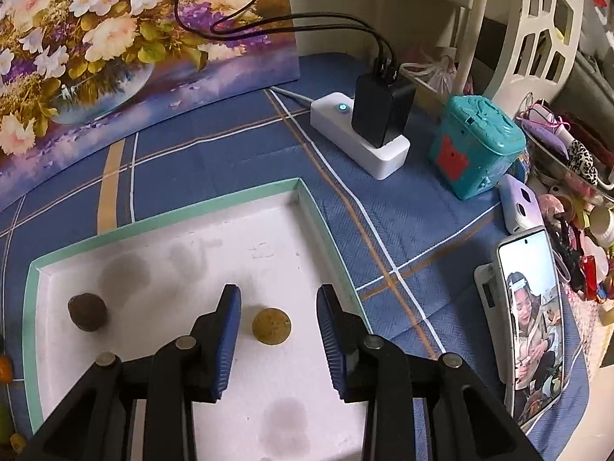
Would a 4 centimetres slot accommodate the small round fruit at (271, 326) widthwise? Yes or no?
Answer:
Yes.
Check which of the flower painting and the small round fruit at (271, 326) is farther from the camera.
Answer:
It would be the flower painting.
